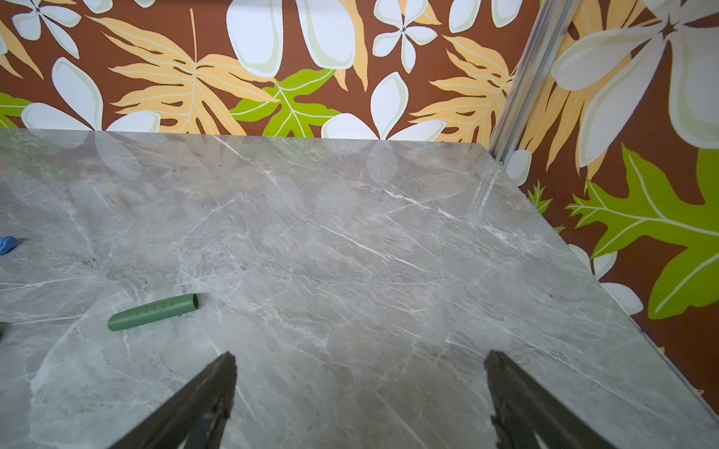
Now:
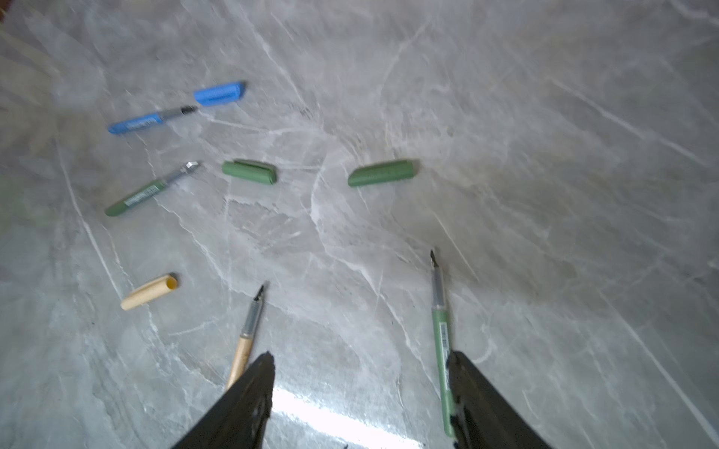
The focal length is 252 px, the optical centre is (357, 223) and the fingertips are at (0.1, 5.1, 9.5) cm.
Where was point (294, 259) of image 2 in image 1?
out of view
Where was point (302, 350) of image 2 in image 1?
out of view
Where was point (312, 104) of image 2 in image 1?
[103, 254]
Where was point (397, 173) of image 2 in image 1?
[173, 308]
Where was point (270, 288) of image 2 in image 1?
out of view
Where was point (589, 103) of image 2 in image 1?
[349, 239]
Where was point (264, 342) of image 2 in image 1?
out of view
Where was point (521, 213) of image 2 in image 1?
[302, 328]
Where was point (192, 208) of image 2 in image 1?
out of view
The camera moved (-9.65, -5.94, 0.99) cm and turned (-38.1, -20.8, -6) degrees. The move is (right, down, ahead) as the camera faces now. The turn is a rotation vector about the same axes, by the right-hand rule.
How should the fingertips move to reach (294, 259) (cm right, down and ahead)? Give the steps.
Match in image 1: out of view, so can't triangulate
Depth by eye: about 23.5 cm
Right of the camera: about -5.9 cm
Down from the camera: about 3.1 cm
From the fingertips = (right, down, depth) - fingertips = (-5.9, 3.1, 23.5) - (0.1, 5.1, 9.5) = (-6.0, -2.0, 14.0) cm
Between the fingers? no
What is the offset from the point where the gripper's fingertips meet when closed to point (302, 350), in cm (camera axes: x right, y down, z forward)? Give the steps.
Match in image 1: out of view, so can't triangulate
Depth by eye: about 21.8 cm
Right of the camera: about -4.8 cm
Down from the camera: about 10.2 cm
From the fingertips = (right, down, depth) - fingertips = (-4.8, 10.2, 21.8) - (0.1, 5.1, 9.5) = (-4.9, 5.1, 12.3) cm
Between the fingers? no
